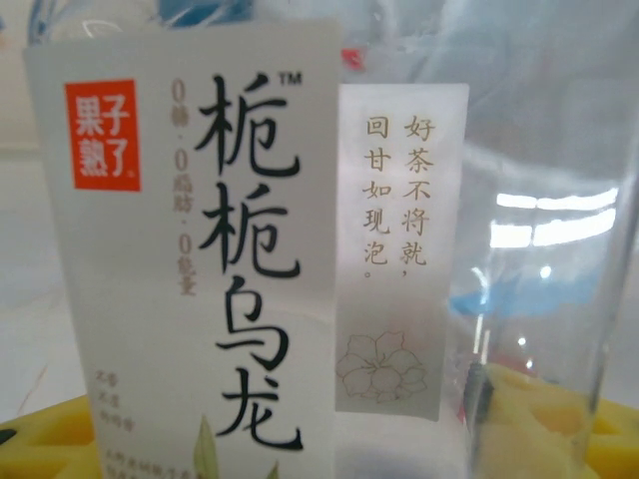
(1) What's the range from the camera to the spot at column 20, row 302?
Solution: 339 millimetres.
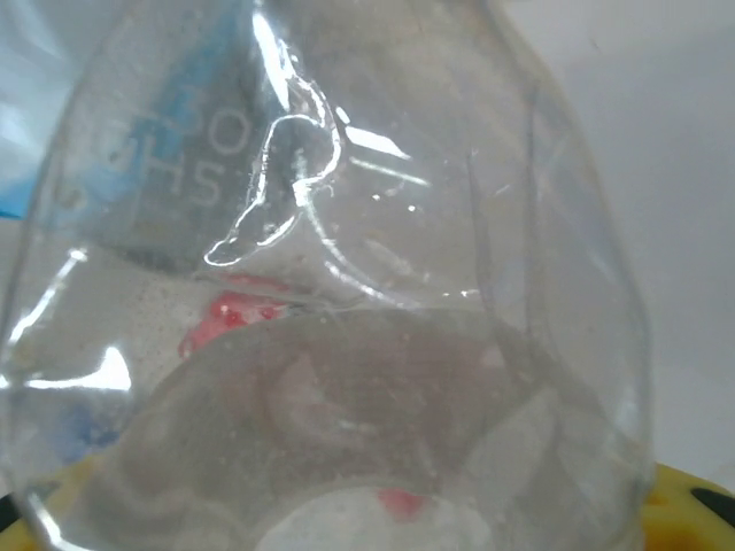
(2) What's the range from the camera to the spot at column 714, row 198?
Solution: 280 millimetres.
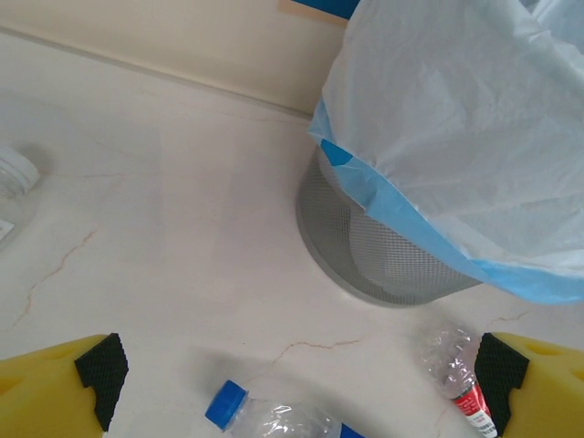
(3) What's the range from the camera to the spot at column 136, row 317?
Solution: 304 millimetres.
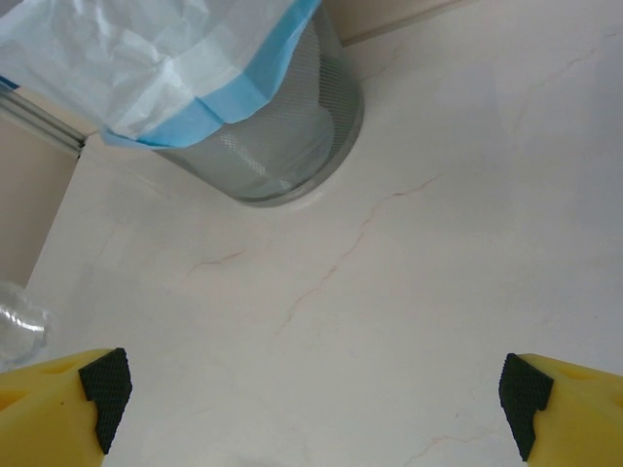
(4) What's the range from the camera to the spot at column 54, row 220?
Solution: 703 millimetres.
